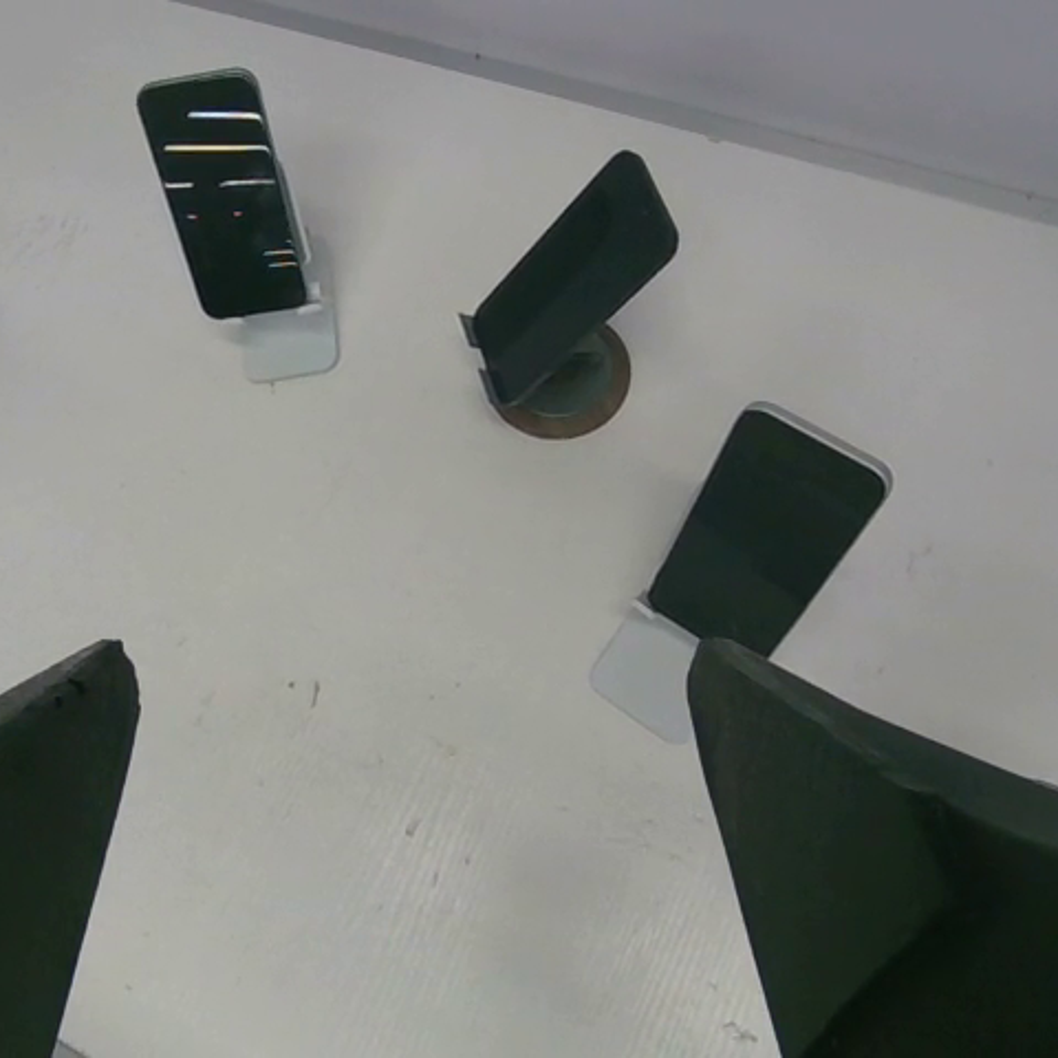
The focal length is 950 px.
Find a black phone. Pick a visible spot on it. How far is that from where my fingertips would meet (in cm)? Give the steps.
Where the fingertips would meet: pixel (416, 652), depth ≈ 14.9 cm
Black phone: pixel (796, 490), depth ≈ 41.9 cm
Ahead = object depth - fingertip depth = 41.9 - 14.9 = 27.0 cm
Right of the fingertips ≈ 16.5 cm
Down from the fingertips ≈ -3.9 cm
Total distance = √(ahead² + right² + down²) = √(27.0² + 16.5² + (-3.9)²) = 31.9 cm
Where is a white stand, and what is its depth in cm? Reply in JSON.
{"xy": [289, 340], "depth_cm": 65.0}
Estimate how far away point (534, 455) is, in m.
0.60
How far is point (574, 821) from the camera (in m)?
0.53
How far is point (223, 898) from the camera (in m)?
0.54
